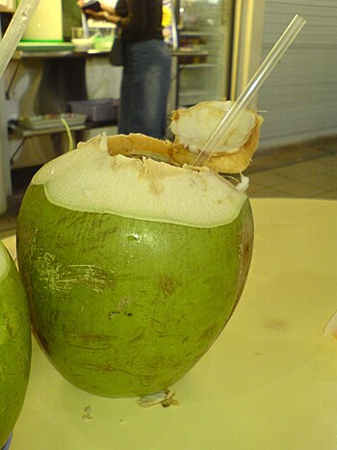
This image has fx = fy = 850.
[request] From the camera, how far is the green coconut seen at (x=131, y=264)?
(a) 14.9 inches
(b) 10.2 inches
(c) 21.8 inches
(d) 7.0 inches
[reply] (c) 21.8 inches
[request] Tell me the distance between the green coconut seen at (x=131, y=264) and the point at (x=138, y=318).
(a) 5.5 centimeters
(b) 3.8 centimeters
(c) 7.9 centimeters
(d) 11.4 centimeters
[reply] (b) 3.8 centimeters
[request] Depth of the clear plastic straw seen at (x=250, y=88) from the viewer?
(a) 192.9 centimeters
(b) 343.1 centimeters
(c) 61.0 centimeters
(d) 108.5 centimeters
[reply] (c) 61.0 centimeters
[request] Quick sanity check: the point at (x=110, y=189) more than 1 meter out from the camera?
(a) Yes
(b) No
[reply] (b) No
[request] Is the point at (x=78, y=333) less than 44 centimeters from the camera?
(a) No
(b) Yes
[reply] (a) No
